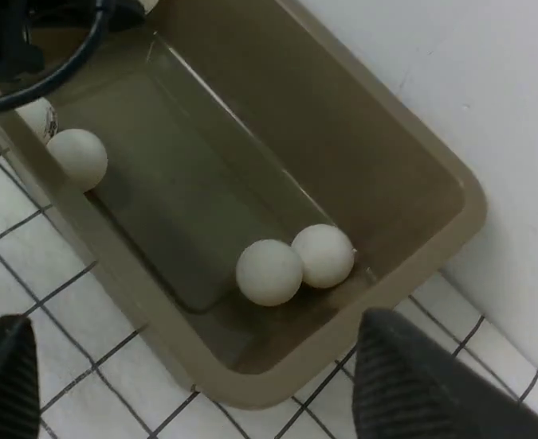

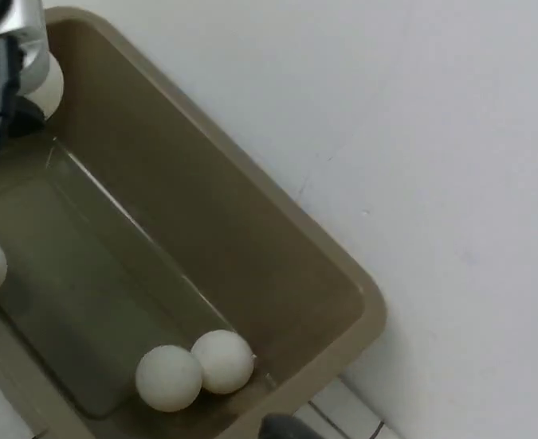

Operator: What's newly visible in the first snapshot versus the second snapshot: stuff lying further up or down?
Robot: down
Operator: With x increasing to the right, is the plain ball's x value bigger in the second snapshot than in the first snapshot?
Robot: no
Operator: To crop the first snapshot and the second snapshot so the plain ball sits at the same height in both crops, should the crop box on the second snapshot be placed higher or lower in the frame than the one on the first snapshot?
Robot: lower
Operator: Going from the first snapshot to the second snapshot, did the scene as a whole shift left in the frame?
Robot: yes
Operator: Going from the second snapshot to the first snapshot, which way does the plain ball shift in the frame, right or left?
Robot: right
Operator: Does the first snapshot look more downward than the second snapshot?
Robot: yes
